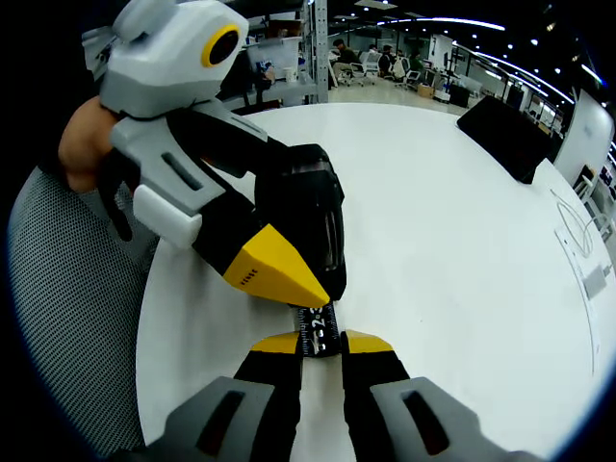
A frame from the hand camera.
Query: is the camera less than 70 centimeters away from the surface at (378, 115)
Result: Yes.
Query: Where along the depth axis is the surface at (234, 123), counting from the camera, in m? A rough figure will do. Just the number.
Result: 0.12
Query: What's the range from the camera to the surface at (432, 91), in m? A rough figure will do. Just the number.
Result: 3.10
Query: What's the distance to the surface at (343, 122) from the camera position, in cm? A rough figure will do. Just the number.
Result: 33
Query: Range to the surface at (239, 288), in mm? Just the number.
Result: 84
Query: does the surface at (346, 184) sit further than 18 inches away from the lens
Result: No.
